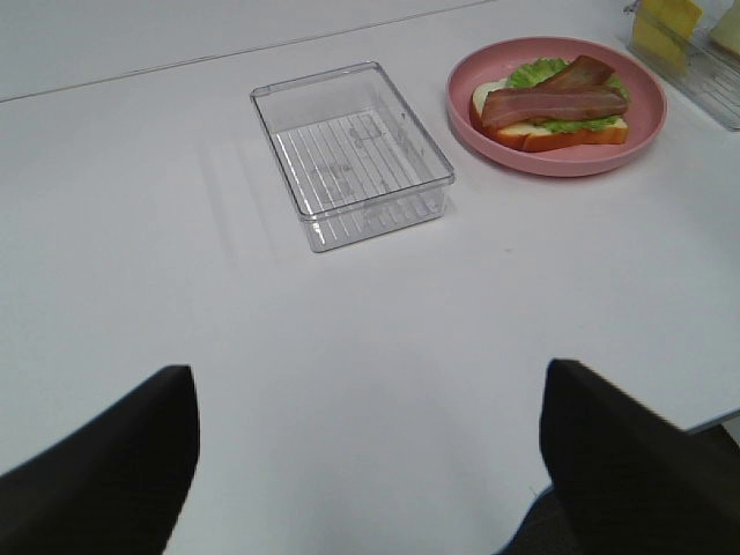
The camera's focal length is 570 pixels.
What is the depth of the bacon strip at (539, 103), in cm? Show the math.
Actual size ≈ 13.1 cm
Edges: (484, 110), (620, 95)
Size in pixels = √((620 − 484)² + (110 − 95)²) = 137 px
Distance from the camera = focal length × actual size / size in pixels = 570 × 13.1 / 137 = 54.5 cm
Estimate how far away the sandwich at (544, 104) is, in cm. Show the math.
Actual size ≈ 14.8 cm
Edges: (469, 109), (628, 99)
Size in pixels = √((628 − 469)² + (109 − 99)²) = 159 px
Distance from the camera = focal length × actual size / size in pixels = 570 × 14.8 / 159 = 53.1 cm
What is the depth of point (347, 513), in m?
0.34
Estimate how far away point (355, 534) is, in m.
0.33
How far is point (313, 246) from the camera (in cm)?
47.6
